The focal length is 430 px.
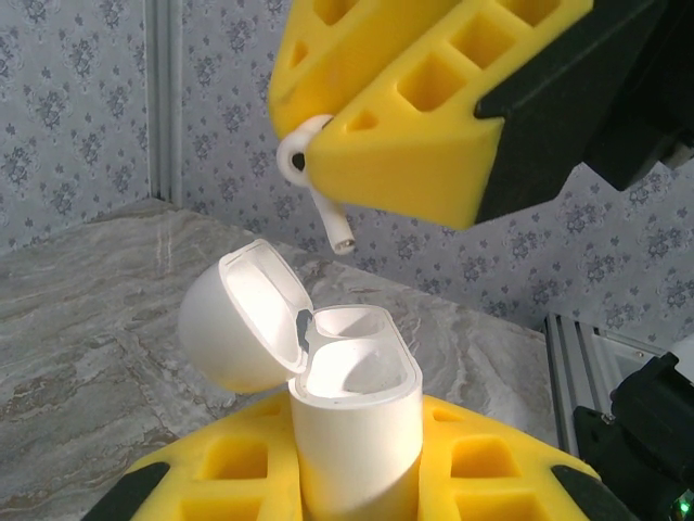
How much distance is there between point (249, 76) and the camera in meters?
0.692

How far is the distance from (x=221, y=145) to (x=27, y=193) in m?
0.302

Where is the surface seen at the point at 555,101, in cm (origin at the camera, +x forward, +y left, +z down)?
(7.6, -3.7, -2.9)

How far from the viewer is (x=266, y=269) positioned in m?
0.083

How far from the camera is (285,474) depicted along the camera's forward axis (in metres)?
0.064

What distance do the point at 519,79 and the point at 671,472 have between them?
42.3 cm

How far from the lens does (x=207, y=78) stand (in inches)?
28.18

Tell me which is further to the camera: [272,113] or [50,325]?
[50,325]

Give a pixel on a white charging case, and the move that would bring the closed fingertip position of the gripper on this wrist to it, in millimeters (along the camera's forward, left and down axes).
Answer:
(352, 434), offset (-33, 1, -11)

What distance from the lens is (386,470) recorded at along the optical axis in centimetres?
6.2

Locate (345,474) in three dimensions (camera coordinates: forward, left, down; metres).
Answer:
(0.062, 0.001, 0.031)

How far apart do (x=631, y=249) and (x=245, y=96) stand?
64.7 centimetres

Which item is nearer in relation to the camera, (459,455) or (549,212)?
(459,455)

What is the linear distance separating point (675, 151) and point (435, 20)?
70mm

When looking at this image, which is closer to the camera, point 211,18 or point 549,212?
point 549,212

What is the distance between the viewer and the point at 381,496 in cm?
6.0

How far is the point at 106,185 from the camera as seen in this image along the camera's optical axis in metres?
0.701

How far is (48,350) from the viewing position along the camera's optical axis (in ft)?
1.397
